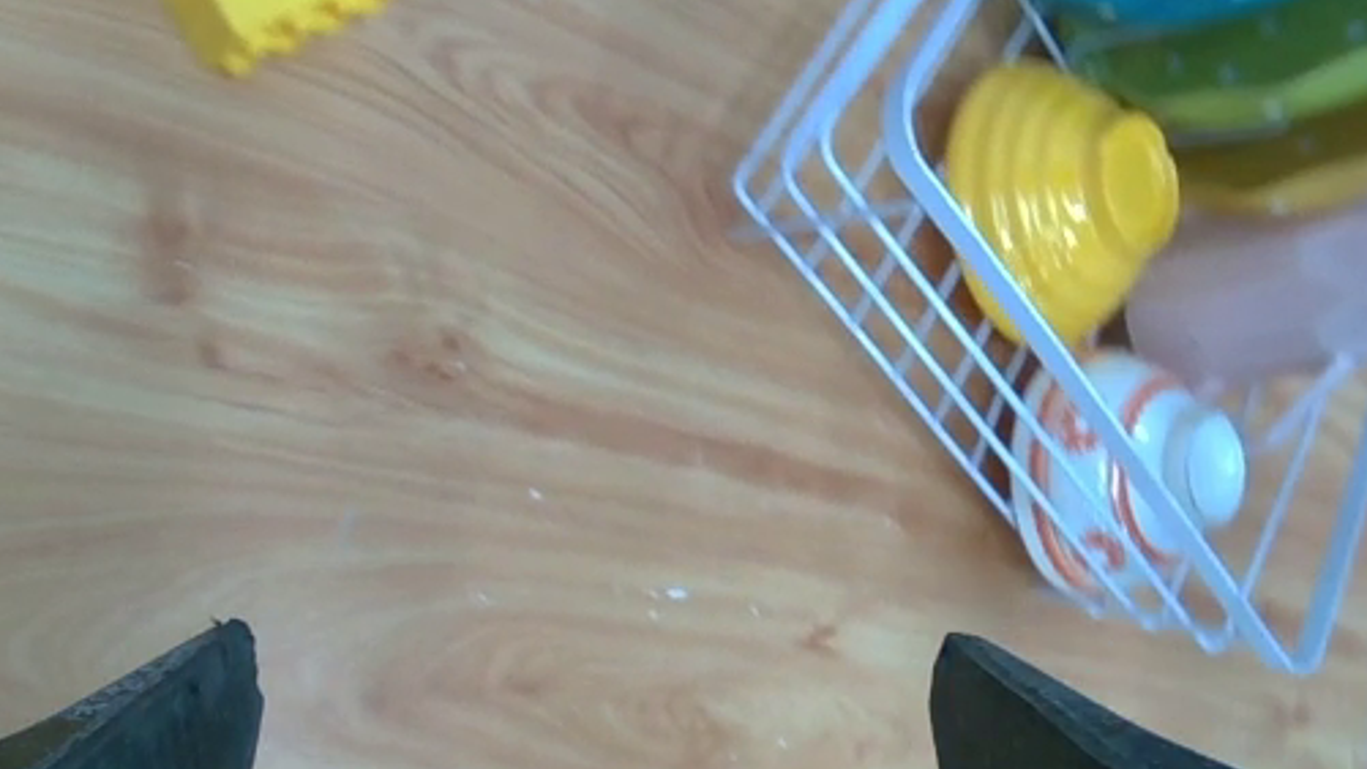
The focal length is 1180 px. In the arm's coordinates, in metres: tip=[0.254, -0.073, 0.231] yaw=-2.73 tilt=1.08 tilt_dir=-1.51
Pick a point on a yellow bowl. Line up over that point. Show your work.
Yellow bowl: at (1062, 173)
Going straight down, the gripper lands at: (165, 619)
Offset right in the picture ≈ 0.321 m
Offset up in the picture ≈ 0.181 m
Picture right, in the arm's axes = (cos(yaw), sin(yaw)) = (cos(-2.73), sin(-2.73)) = (-0.916, -0.400)
Picture up, in the arm's axes = (-sin(yaw), cos(yaw)) = (0.400, -0.916)
Move = offset right · picture right + offset up · picture up = 0.321 · (-0.916, -0.400) + 0.181 · (0.400, -0.916) = (-0.222, -0.294) m
New position = tip + move = (0.254, -0.073) + (-0.222, -0.294) = (0.032, -0.367) m
Length of the move = √((-0.222)² + (-0.294)²) = 0.368 m
Already lined up (within 0.02 m)? 0.368 ≥ 0.02, so no
